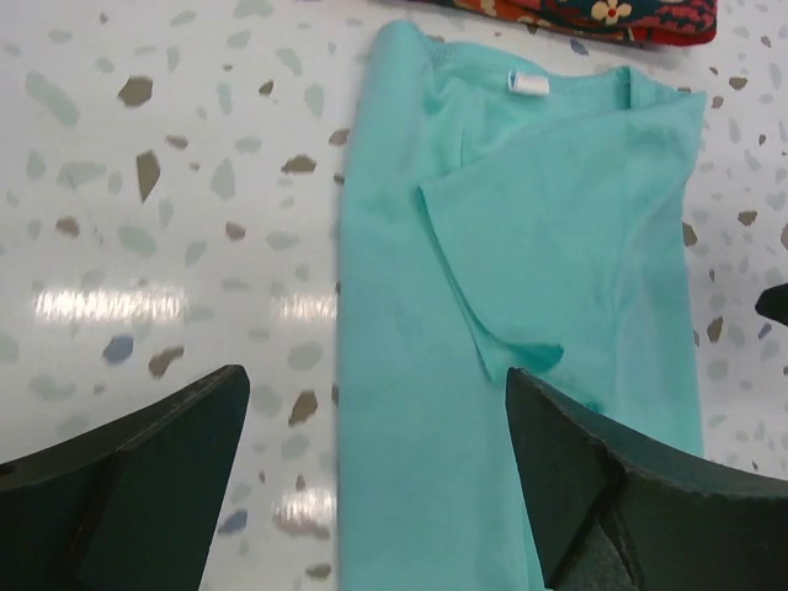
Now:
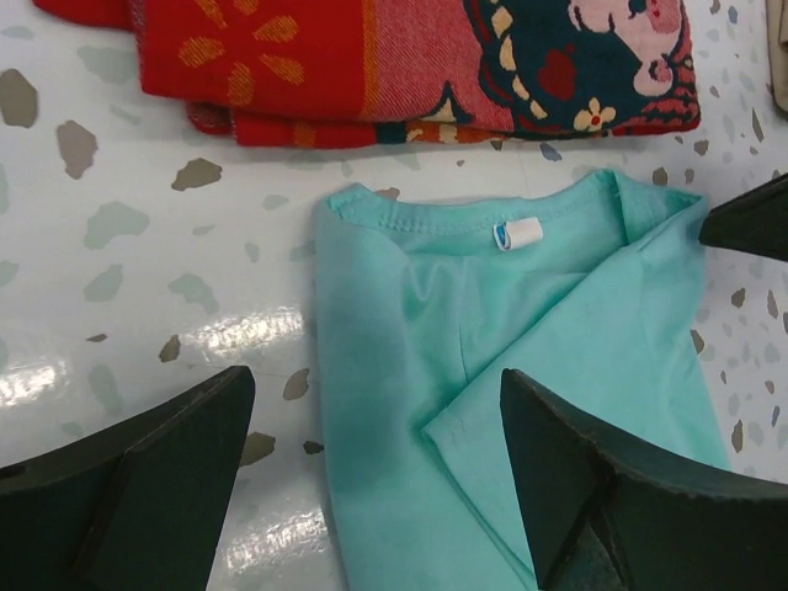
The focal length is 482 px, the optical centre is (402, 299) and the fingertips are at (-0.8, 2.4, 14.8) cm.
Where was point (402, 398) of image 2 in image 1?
[408, 162]
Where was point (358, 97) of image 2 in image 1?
out of view
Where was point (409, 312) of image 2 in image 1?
[426, 106]
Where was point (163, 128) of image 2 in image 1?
out of view
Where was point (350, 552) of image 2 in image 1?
[345, 245]
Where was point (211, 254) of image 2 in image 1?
[305, 41]
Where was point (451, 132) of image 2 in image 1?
[490, 1]
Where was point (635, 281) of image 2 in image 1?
[621, 137]
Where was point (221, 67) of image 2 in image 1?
out of view
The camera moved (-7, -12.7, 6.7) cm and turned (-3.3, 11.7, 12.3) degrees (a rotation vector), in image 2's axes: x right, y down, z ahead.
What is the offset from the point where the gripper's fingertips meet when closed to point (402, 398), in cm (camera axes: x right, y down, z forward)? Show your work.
In image 1: (408, 162)
Lens distortion: small
With the camera's turn undone = (408, 162) rotated by (3.3, -11.7, -12.3) degrees = (274, 141)
Disparity in y = 141 - 398 = -257 px
Pixels from centre = 141 - 299 = -158 px
Depth = (focal length · move down - pixels from centre · move ahead) / disparity = (482 · (-12.7) - (-158) · 6.7) / (-257) = (-6121.4 - (-1058.6)) / (-257) = -5062.8 / (-257) = 19.7 cm
Right of the camera = (x - centre x) · depth / focal length = (402 - 402) · 19.7 / 482 = 0.0 cm
Down from the camera = (y - centre y) · depth / focal length = (398 - 299) · 19.7 / 482 = 4.0 cm
Offset = (right, down, depth) - fingertips = (0.0, 4.0, 19.7) - (-0.8, 2.4, 14.8) = (0.8, 1.6, 4.9) cm
Would the fingertips close on that exact spot? no
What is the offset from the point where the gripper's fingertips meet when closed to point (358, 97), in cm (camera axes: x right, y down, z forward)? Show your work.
In image 1: out of view, so can't triangulate
Estimated depth ≈ 17.6 cm
Right of the camera = (x - centre x) · depth / focal length = (358 - 402) · 17.6 / 482 = -1.6 cm
Down from the camera = (y - centre y) · depth / focal length = (97 - 299) · 17.6 / 482 = -7.4 cm
Offset = (right, down, depth) - fingertips = (-1.6, -7.4, 17.6) - (-0.8, 2.4, 14.8) = (-0.8, -9.8, 2.8) cm
Would the fingertips close on that exact spot? no
